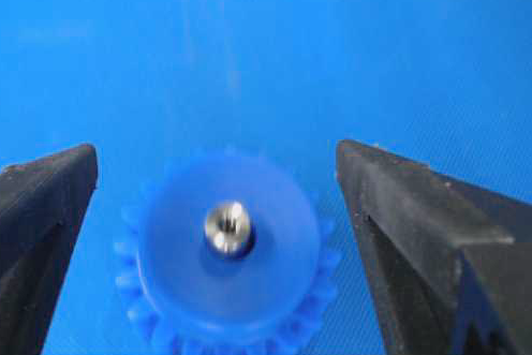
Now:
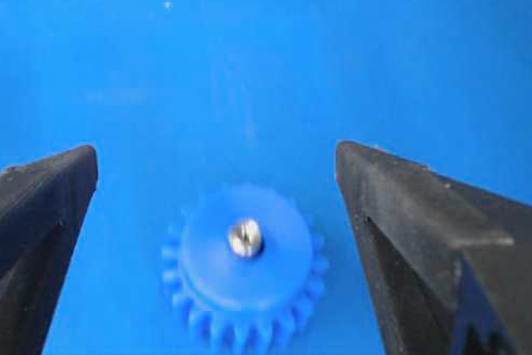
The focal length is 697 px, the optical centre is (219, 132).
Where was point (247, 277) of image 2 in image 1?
[230, 285]
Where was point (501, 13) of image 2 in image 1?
out of view
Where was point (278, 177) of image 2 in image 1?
[269, 138]
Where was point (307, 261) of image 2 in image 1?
[314, 260]
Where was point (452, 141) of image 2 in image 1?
[492, 88]
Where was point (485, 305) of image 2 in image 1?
on the gripper
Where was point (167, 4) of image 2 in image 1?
out of view
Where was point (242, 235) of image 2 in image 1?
[224, 224]
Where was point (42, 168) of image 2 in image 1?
on the gripper
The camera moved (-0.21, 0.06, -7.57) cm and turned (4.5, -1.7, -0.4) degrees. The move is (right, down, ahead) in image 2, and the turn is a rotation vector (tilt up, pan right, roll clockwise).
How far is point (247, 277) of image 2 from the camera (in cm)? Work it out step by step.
In image 1: (230, 285)
Lens distortion: small
With the camera's turn undone = (230, 285) rotated by (-4.5, 1.7, 0.4) degrees = (250, 344)
Shift in y = 344 - 277 = 67 px
Pixels from centre = 344 - 132 = 212 px
Depth = (focal length * move down - pixels from centre * move ahead) / shift = (697 * 0.06 - 212 * (-7.57)) / 67 = (41.82 - (-1604.84)) / 67 = 1646.66 / 67 = 24.6 cm
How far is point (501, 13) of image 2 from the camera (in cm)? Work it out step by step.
In image 1: out of view, so can't triangulate
Depth ~ 36.8 cm
